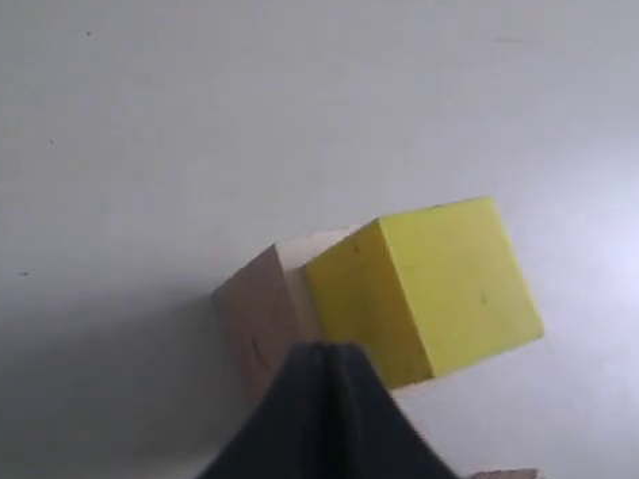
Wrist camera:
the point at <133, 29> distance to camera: 0.369 m.
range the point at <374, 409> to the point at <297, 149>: 0.314 m.
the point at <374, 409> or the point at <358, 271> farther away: The point at <358, 271>.
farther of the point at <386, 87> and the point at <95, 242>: The point at <386, 87>.
